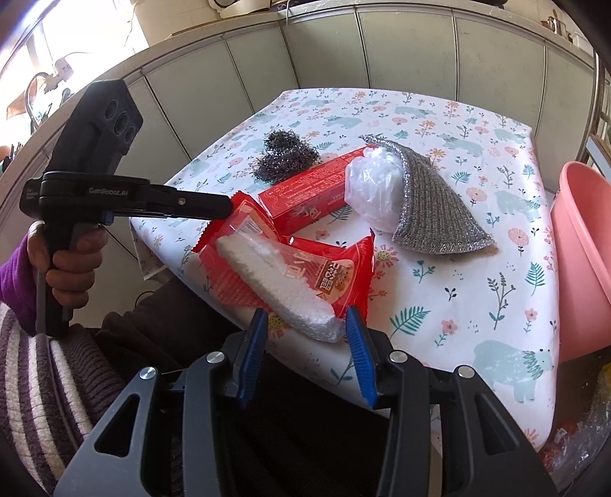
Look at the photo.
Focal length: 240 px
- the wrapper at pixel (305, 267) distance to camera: 143 millimeters
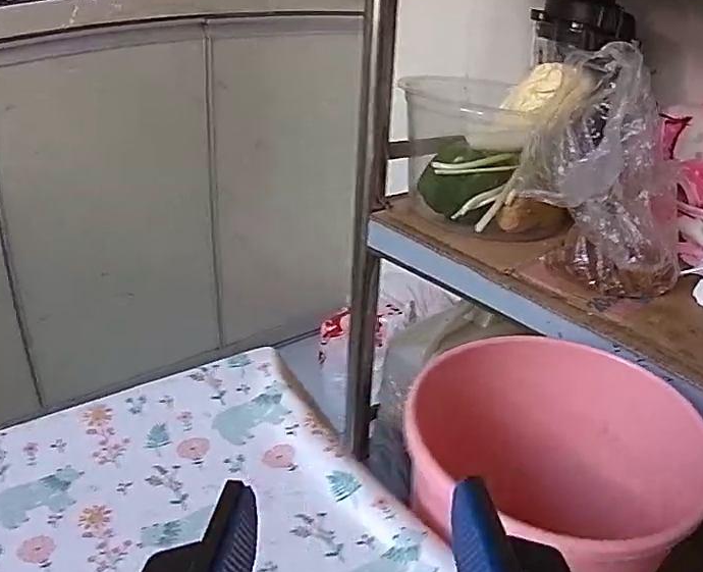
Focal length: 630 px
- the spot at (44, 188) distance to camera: 939 millimeters
